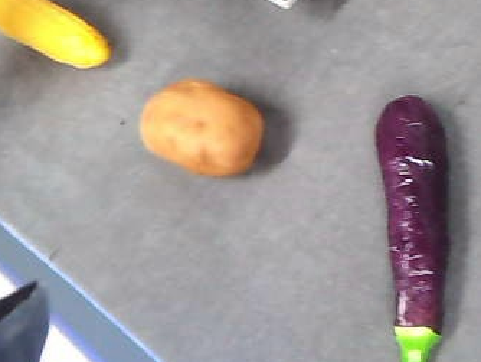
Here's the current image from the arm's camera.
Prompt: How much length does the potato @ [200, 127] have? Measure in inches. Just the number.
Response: 3.4

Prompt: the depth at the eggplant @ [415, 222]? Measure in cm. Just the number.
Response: 38.2

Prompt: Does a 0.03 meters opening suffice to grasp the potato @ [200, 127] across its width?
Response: no

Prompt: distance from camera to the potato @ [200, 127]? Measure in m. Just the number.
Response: 0.427

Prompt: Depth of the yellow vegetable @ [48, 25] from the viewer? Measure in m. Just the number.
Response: 0.521

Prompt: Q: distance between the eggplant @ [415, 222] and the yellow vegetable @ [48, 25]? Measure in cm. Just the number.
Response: 33.4

